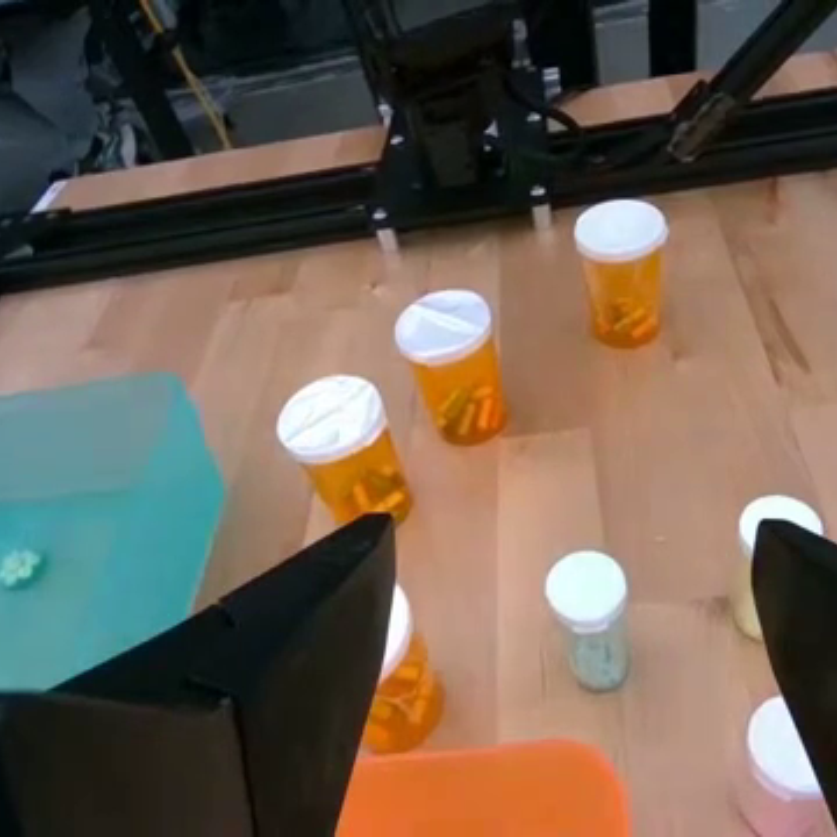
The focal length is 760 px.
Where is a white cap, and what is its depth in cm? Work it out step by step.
Pixel: (328, 426)
Opposite edges: (281, 443), (377, 395)
Span in pixels = sqrt((377 - 281)^2 + (443 - 395)^2) = 107 px
Real span ≈ 4.5 cm
Depth = focal length * real span / span in pixels = 760 * 4.5 / 107 = 32.0 cm
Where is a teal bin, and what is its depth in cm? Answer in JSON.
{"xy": [87, 466], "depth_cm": 39.1}
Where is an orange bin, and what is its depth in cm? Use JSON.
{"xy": [535, 789], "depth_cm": 22.0}
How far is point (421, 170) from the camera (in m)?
0.524
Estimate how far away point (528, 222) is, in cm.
51.4
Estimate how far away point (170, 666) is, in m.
0.064
